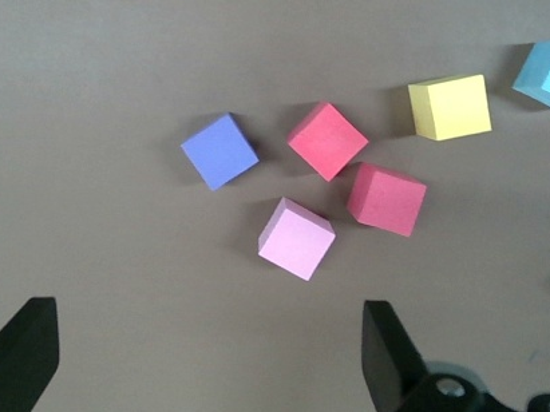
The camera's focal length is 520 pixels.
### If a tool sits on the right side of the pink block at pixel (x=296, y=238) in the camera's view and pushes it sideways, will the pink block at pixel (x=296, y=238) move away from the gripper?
no

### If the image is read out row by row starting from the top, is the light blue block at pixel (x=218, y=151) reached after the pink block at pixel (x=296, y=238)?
no

